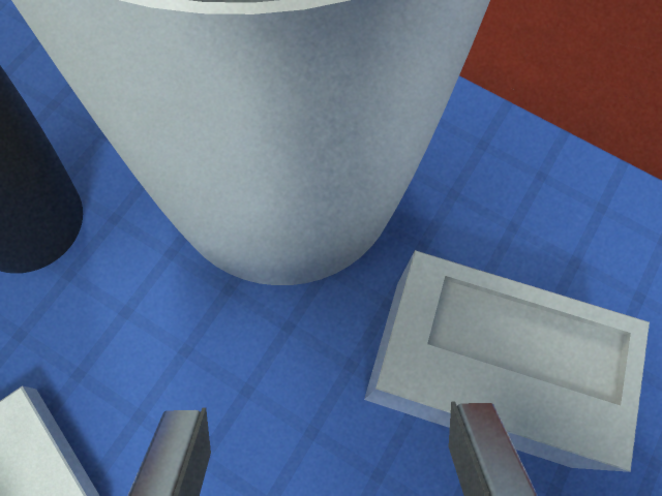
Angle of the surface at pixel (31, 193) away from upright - 5°
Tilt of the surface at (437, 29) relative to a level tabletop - 90°
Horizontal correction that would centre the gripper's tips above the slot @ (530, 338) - 0.089 m
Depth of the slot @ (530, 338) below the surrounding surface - 0.005 m
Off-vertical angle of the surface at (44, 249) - 8°
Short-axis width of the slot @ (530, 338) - 0.030 m
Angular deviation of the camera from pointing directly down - 20°
